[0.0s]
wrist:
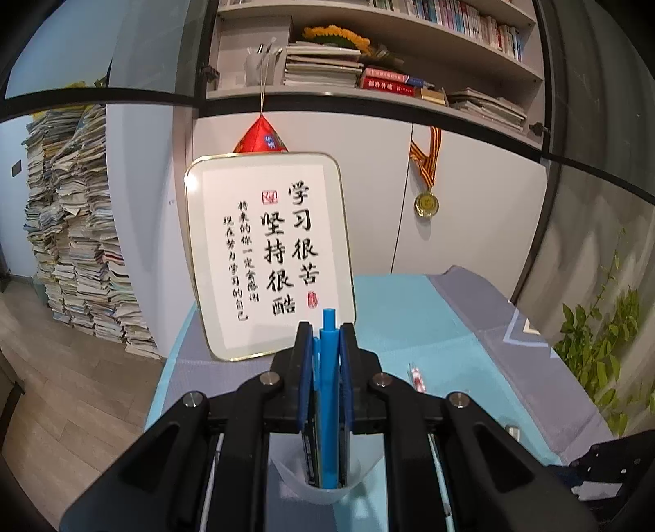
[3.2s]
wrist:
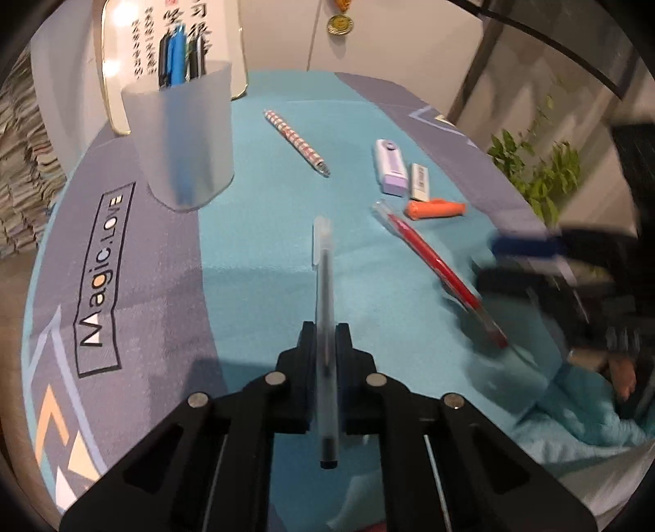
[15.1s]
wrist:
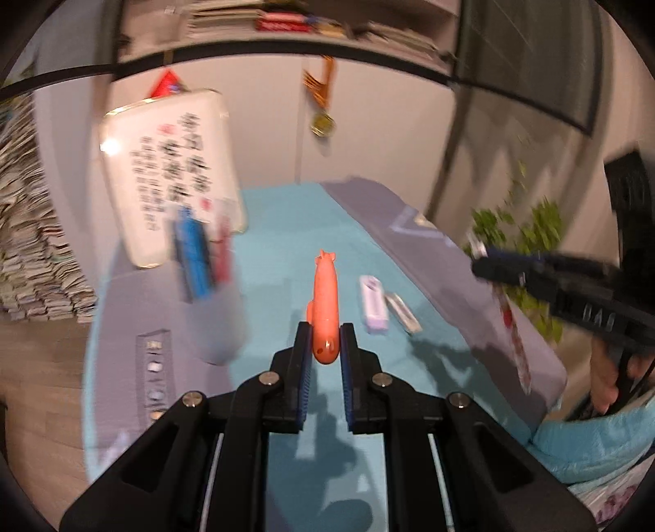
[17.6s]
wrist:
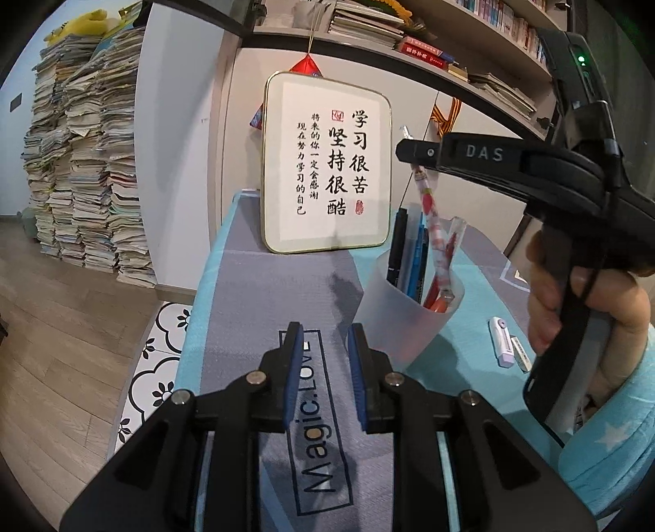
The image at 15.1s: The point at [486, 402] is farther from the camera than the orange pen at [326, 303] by 0.07 m.
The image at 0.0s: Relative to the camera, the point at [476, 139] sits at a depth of 0.53 m.
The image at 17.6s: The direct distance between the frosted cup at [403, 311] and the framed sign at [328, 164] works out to 0.23 m.
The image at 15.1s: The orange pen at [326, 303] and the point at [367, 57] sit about 0.73 m from each other.
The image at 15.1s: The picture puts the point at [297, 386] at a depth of 0.08 m.
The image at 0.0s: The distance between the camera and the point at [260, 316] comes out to 0.28 m.
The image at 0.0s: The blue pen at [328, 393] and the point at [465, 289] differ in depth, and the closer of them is the blue pen at [328, 393].
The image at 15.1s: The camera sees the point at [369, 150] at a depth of 0.71 m.
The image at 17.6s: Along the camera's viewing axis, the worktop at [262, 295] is 0.25 m out.
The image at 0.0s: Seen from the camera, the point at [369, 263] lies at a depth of 0.67 m.
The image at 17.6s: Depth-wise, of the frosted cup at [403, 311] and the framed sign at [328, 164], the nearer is the frosted cup.
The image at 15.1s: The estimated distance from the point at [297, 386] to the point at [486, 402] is 0.24 m.
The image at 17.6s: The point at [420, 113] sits 0.54 m from the camera.
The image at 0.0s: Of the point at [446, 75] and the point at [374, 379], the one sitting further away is the point at [446, 75].
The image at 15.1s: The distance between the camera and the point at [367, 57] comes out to 0.52 m.
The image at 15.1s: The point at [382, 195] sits 0.54 m from the camera.
